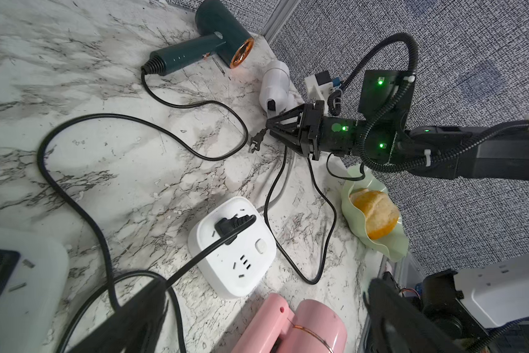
the copper-ringed teal blow dryer located at (216,41) forward distance from tips along the gripper's axis (centimetres): 39
lateral correction for the copper-ringed teal blow dryer located at (216,41): left
in-hand camera vertical offset from the gripper's centerline to the copper-ringed teal blow dryer located at (216,41) (centimetres; use signs: + is down): -11
